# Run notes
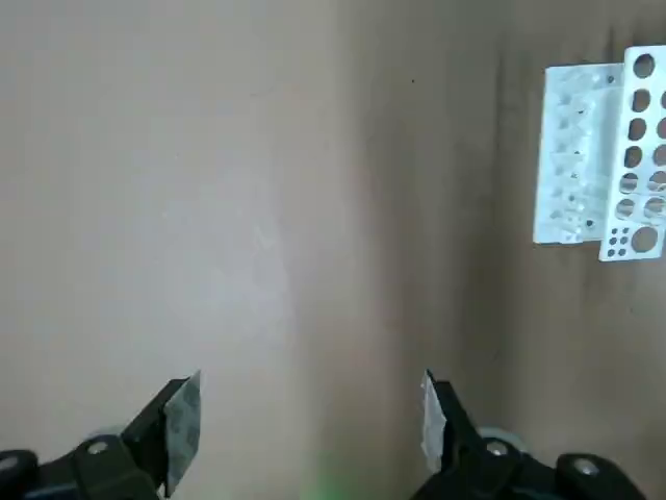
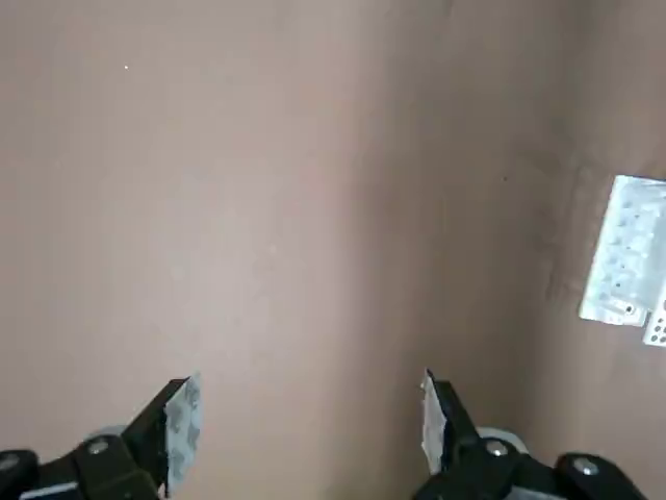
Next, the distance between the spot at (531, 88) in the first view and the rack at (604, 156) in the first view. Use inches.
4.8 inches.

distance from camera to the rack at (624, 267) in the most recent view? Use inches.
23.7 inches.

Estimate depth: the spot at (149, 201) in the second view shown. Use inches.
22.2 inches.

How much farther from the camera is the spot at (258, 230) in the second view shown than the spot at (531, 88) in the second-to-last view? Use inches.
3.3 inches.

